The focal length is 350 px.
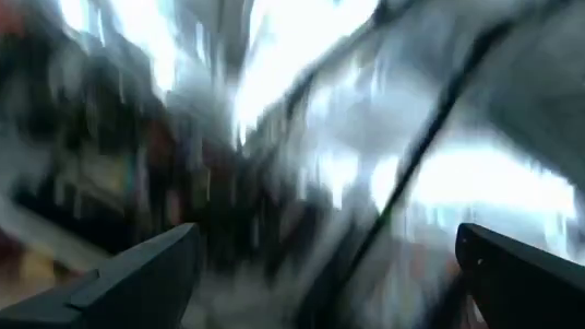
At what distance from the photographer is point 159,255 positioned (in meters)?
0.08

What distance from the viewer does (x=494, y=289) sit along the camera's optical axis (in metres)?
0.09

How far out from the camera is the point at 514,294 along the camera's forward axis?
8.0 centimetres

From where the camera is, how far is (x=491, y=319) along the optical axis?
88mm

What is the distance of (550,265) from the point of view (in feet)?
0.24

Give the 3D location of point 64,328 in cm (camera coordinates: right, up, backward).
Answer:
(-3.5, -2.5, -5.3)

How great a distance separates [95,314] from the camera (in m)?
0.06

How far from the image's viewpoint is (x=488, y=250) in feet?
0.29

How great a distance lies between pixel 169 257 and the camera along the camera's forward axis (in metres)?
0.09

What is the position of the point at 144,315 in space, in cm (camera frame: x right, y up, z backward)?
(-3.2, -3.3, -7.5)

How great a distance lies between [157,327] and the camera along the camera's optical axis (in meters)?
0.08
